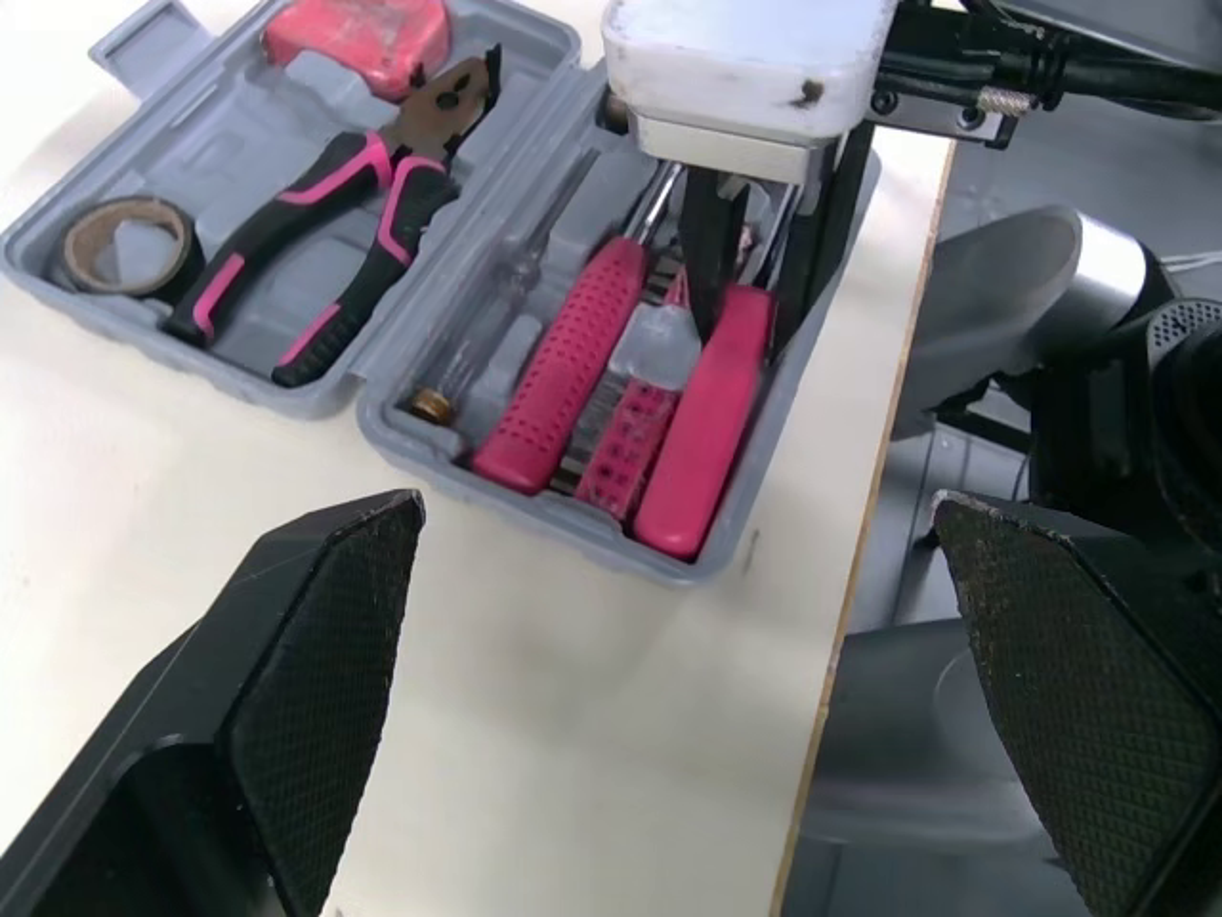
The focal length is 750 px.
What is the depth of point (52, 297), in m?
0.224
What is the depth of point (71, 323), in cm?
23.3
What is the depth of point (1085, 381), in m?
0.324
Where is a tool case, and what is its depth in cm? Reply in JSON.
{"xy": [226, 125], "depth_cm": 27.1}
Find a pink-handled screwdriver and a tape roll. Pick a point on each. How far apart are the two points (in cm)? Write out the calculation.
Pink-handled screwdriver: pixel (520, 457), depth ≈ 22.1 cm
Tape roll: pixel (90, 230), depth ≈ 24.2 cm
Difference across the image ≈ 16.3 cm
Depth difference = 24.2 − 22.1 = 2.1 cm
Total distance = √(difference across the image² + depth difference²) = √(16.3² + 2.1²) = 16.4 cm
